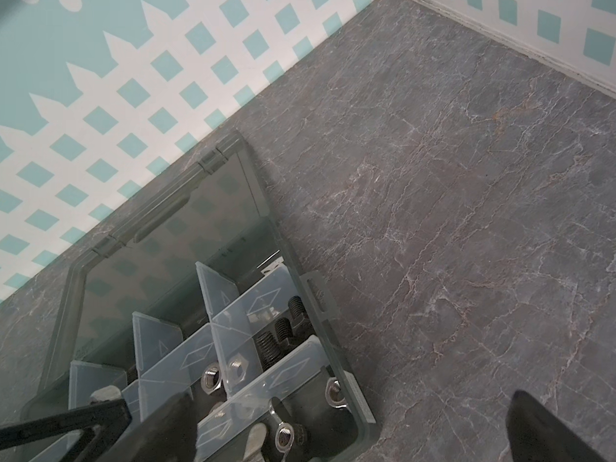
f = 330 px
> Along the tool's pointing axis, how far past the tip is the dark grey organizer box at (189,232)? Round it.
approximately 31 centimeters
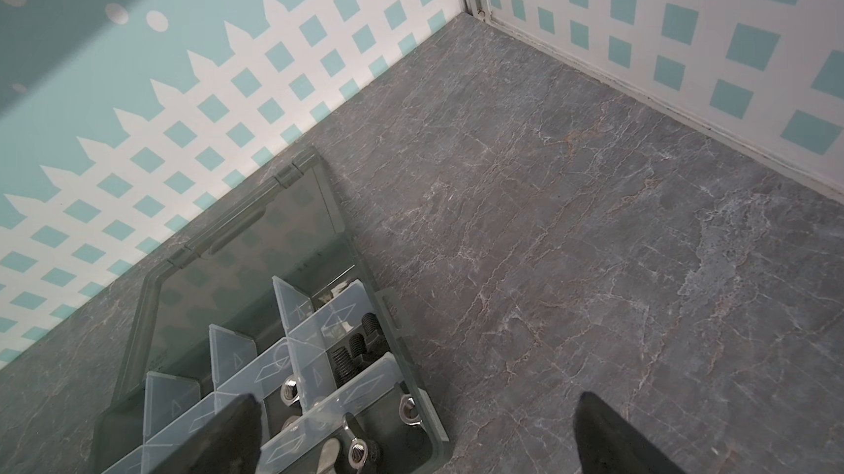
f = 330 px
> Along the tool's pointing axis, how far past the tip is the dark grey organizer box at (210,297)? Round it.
approximately 28 centimeters
